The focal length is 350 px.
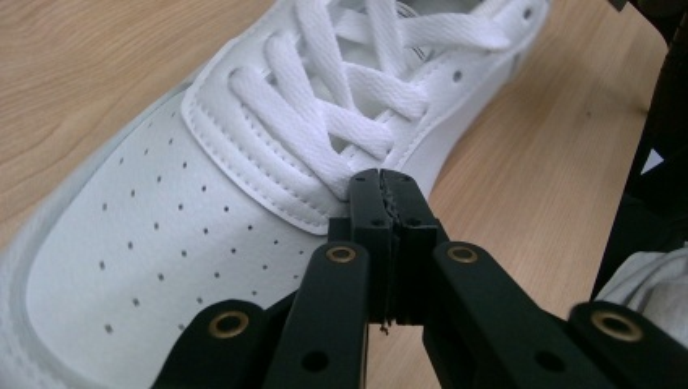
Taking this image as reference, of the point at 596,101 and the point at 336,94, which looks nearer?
the point at 336,94

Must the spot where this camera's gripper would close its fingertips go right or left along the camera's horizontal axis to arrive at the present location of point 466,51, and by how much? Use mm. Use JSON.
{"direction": "right", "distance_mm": 30}

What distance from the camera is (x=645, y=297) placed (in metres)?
0.219

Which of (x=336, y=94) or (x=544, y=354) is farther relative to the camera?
(x=336, y=94)

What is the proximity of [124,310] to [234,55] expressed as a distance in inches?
3.45

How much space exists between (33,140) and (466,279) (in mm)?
164

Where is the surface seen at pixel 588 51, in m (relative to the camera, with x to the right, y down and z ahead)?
(0.222, -0.131, 0.318)

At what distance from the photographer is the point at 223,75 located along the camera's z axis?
115 mm

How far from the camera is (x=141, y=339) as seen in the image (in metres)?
0.106

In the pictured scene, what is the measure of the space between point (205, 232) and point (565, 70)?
1.026 feet

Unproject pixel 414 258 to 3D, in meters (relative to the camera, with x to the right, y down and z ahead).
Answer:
(0.016, 0.015, 0.081)

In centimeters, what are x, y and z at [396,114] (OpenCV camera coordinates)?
(1.8, -2.7, 11.8)

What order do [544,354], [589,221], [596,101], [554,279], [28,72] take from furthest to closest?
[596,101]
[589,221]
[554,279]
[28,72]
[544,354]

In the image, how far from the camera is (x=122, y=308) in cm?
10.6

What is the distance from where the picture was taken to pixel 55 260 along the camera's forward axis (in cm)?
10.5

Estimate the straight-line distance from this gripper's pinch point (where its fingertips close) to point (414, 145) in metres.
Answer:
0.025

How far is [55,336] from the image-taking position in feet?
0.328

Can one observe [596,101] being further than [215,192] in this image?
Yes

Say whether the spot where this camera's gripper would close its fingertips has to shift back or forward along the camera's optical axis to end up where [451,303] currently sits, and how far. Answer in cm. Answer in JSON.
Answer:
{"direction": "back", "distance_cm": 4.7}

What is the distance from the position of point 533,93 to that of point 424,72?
0.190 meters

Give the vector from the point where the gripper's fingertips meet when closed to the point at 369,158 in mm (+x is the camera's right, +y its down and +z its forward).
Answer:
(-1, -14, 8)

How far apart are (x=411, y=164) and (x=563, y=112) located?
213mm

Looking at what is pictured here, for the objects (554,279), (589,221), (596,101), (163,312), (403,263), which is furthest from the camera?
(596,101)

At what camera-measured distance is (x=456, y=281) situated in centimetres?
6.5

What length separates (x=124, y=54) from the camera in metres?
0.161

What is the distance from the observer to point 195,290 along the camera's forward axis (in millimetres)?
112

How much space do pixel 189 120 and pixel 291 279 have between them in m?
0.063
